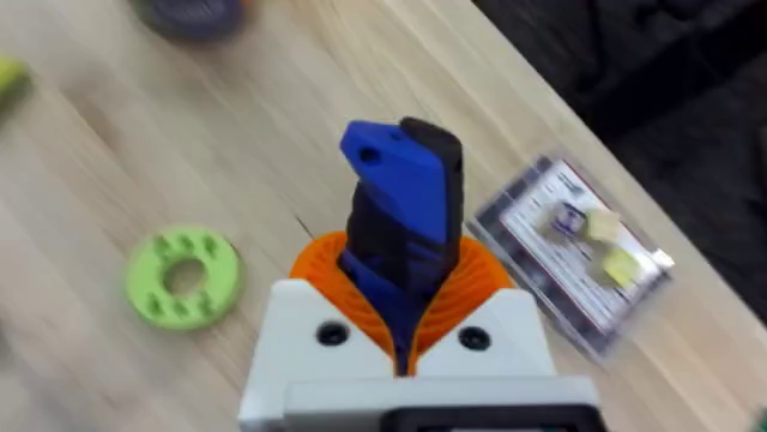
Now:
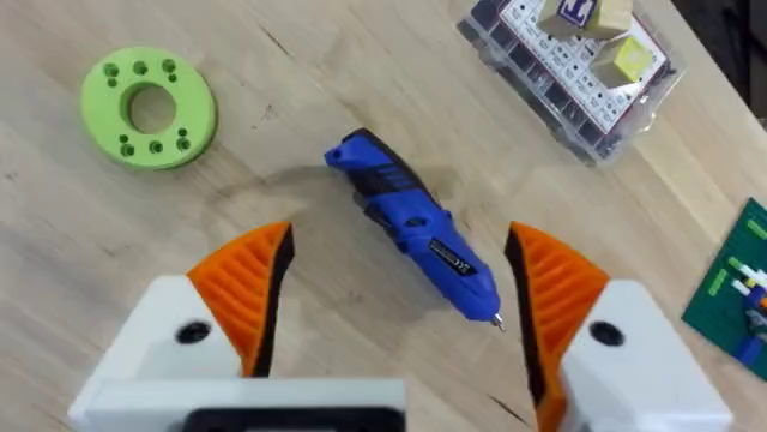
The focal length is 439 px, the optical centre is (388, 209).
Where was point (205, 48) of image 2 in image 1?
[244, 229]
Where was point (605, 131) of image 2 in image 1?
[602, 329]
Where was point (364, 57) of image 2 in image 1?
hidden
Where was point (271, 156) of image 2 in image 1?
hidden
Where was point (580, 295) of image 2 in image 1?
on the gripper
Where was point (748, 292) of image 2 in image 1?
out of view
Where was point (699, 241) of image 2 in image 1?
out of view
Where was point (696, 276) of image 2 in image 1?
out of view
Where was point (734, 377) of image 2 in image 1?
out of view
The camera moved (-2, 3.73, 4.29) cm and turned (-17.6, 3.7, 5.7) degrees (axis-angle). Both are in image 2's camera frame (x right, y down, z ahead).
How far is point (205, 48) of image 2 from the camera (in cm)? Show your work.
Match in image 1: (244, 229)
Lens distortion: small
Corrected for the turn = (244, 229) rotated by (17.6, -3.7, -5.7) degrees = (203, 107)
Shift in y = 107 - 48 = 59 px
Pixels from centre = 107 - 209 = -102 px
Depth = (focal length * move down - pixels from centre * move ahead) / shift = (439 * 3.73 - (-102) * 4.29) / 59 = (1637.47 - (-437.58)) / 59 = 2075.05 / 59 = 35.2 cm
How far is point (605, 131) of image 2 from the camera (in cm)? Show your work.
Match in image 1: (602, 329)
Lens distortion: small
Corrected for the turn = (602, 329) rotated by (17.6, -3.7, -5.7) degrees = (566, 171)
Shift in y = 171 - 131 = 40 px
Pixels from centre = 171 - 209 = -38 px
Depth = (focal length * move down - pixels from centre * move ahead) / shift = (439 * 3.73 - (-38) * 4.29) / 40 = (1637.47 - (-163.02)) / 40 = 1800.49 / 40 = 45.0 cm
